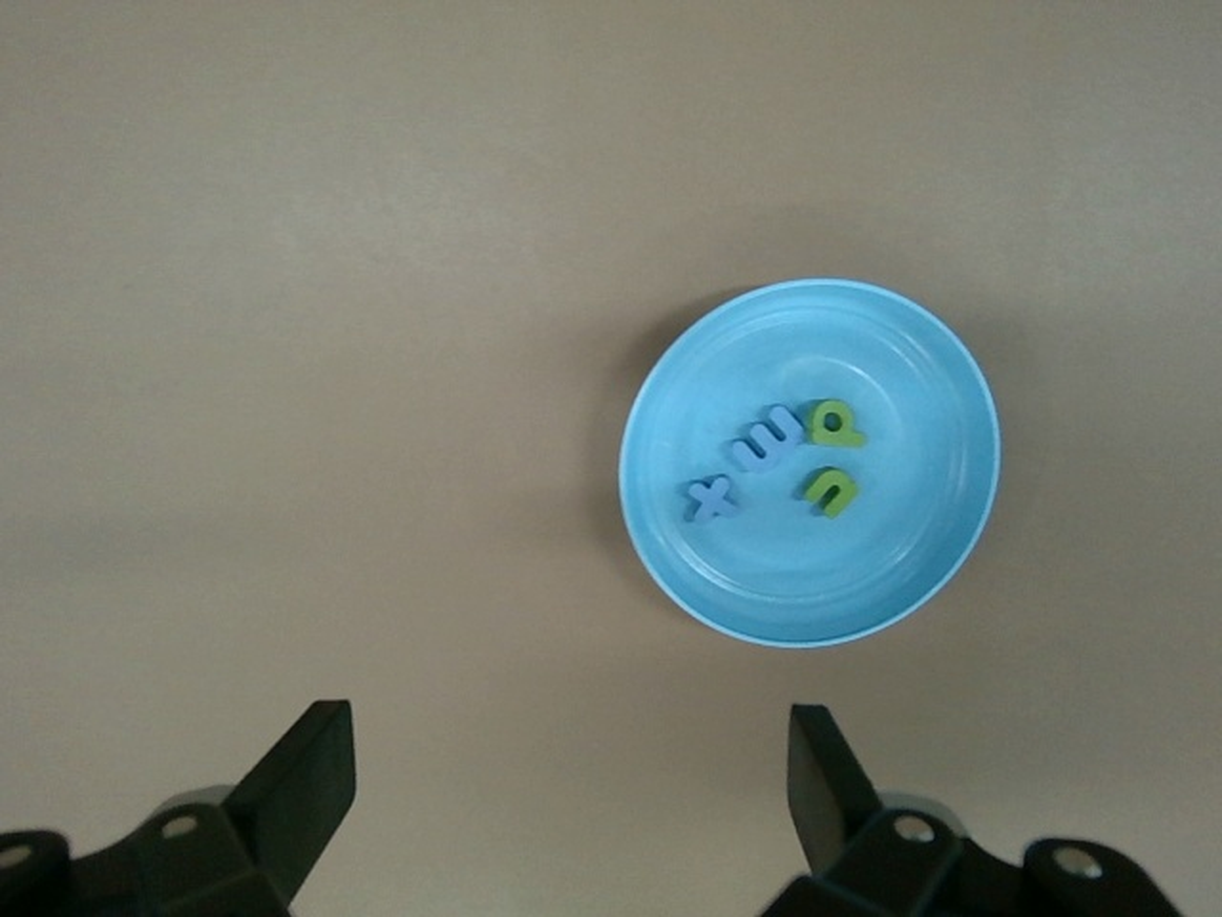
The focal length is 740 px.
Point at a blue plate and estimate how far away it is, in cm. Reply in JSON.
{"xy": [795, 530], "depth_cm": 41.6}
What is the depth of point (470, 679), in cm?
44.4
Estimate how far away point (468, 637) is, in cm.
43.7
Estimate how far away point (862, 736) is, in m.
0.46
